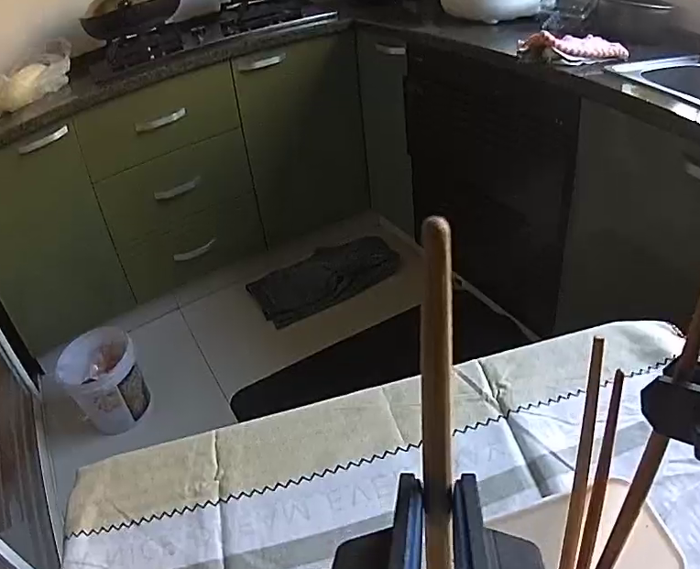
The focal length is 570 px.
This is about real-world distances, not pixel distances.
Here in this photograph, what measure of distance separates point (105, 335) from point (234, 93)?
76.2cm

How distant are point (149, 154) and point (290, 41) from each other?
1.665 feet

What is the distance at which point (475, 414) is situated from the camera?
0.450m

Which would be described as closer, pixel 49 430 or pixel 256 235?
pixel 49 430

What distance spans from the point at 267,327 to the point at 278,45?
83.8 centimetres

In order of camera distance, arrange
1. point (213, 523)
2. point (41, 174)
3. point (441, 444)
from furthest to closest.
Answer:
1. point (41, 174)
2. point (213, 523)
3. point (441, 444)

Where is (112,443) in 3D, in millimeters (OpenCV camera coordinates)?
(-660, 406, 1399)

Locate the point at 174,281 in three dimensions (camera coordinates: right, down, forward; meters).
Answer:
(-0.565, -0.019, 1.757)

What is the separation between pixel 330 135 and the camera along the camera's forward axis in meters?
1.760

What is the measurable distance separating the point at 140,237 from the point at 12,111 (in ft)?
1.892

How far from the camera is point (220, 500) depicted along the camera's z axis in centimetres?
41.5

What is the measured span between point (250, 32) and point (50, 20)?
0.761 m

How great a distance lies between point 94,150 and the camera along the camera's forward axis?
1416 mm

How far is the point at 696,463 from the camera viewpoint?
371 mm

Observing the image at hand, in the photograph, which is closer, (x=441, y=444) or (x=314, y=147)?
(x=441, y=444)

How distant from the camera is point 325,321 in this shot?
1690mm

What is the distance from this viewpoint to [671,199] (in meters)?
0.854

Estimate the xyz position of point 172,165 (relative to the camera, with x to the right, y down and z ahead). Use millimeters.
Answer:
(-518, -351, 1561)

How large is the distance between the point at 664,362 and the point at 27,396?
5.365 ft

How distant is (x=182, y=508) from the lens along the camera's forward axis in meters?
0.414

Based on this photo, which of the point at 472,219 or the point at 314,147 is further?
the point at 314,147

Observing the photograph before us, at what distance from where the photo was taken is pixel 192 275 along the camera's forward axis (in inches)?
70.32

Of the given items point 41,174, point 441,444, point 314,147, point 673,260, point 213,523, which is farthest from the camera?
point 314,147
